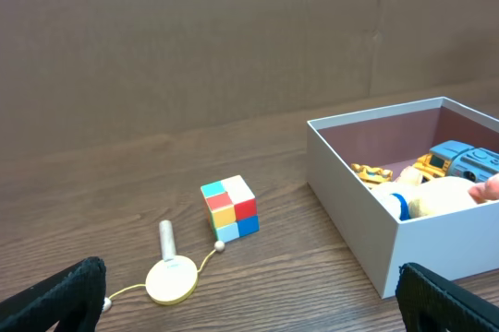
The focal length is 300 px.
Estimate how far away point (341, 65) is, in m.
0.605
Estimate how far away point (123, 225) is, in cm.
37.9
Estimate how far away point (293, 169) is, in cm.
45.1
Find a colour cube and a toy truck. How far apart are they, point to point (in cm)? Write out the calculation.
Colour cube: pixel (230, 201), depth ≈ 31.9 cm
Toy truck: pixel (456, 160), depth ≈ 31.2 cm
Gap across the image ≈ 24.2 cm
Depth gap = 31.9 - 31.2 = 0.7 cm
Straight-line distance = sqrt(gap across the image^2 + depth gap^2) = sqrt(24.2^2 + 0.7^2) = 24.2 cm
